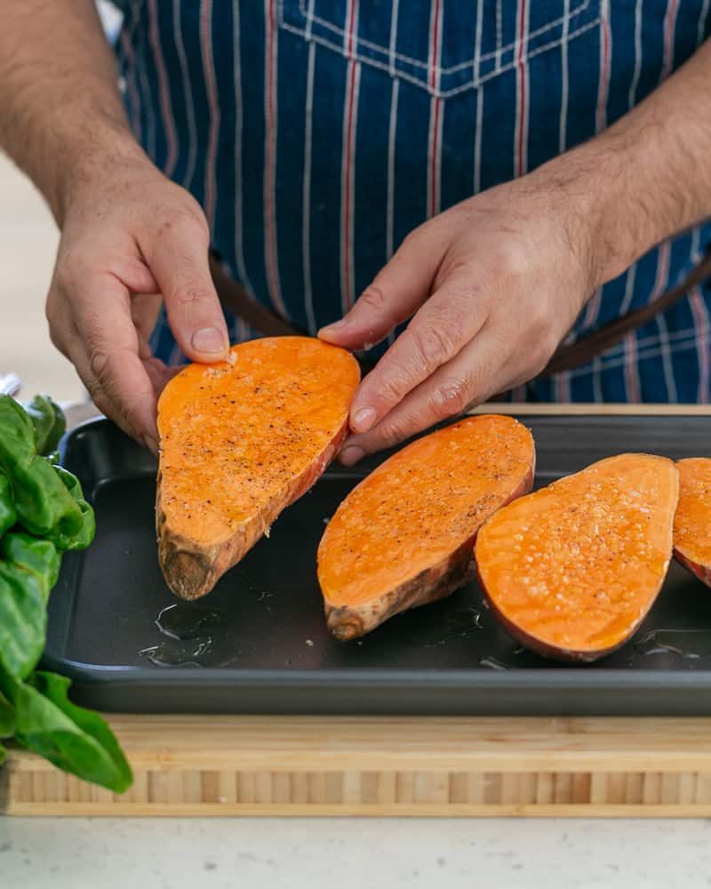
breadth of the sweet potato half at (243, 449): 8.7 centimetres
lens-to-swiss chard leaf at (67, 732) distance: 75.4 centimetres
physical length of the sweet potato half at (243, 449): 14.1 centimetres
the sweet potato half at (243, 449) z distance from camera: 92.0 centimetres
